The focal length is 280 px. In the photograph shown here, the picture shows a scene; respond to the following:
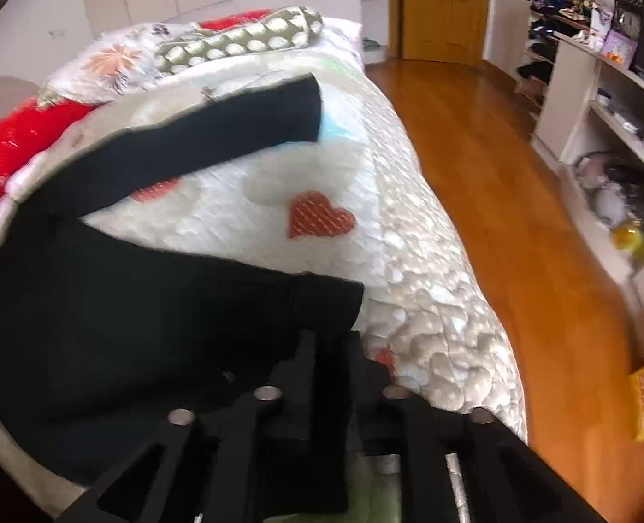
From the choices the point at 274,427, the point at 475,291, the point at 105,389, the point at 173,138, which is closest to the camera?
the point at 274,427

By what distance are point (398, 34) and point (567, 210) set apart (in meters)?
2.110

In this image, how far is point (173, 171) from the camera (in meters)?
0.216

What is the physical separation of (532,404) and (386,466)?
733 mm

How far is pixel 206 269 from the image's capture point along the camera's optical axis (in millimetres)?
153

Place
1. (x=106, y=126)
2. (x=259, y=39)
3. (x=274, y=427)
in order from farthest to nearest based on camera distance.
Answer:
1. (x=259, y=39)
2. (x=106, y=126)
3. (x=274, y=427)

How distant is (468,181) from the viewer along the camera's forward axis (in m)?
0.997

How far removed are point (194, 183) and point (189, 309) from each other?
11.5 centimetres

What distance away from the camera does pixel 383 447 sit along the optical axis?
63 millimetres

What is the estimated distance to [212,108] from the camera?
0.223 metres

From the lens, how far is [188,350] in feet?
0.447

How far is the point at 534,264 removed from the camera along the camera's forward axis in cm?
75.0

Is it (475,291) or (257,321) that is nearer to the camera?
(257,321)

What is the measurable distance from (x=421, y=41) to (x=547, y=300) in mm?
2414

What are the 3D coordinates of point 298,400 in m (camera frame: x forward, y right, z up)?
(0.076, -0.007, -0.041)

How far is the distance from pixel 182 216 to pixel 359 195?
0.130m

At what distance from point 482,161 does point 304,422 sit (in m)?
1.331

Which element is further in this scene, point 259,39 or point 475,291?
point 259,39

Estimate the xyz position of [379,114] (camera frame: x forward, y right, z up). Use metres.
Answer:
(0.316, 0.070, 0.184)

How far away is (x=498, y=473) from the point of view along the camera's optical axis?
4.1 cm

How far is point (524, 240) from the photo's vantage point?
808mm

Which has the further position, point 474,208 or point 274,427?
point 474,208

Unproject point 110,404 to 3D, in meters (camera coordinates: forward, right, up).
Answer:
(0.112, -0.121, -0.080)
